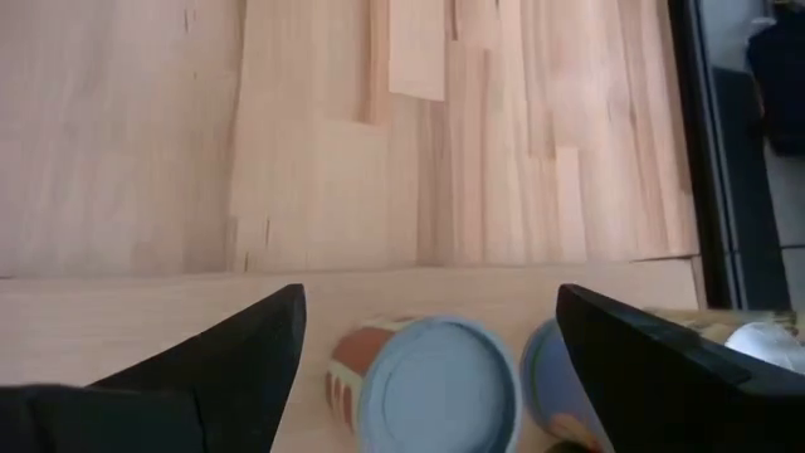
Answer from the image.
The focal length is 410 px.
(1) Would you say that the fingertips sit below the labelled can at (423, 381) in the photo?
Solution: no
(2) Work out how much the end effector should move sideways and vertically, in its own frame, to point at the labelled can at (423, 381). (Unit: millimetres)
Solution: left by 1 millimetre, then down by 50 millimetres
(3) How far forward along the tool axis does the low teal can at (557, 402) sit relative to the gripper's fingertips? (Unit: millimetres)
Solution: 59 millimetres
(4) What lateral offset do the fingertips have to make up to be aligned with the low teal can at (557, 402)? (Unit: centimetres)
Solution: right by 6.7 centimetres
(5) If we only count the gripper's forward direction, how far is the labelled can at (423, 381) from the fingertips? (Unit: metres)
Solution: 0.026 metres
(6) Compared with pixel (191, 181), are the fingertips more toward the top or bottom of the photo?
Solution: bottom
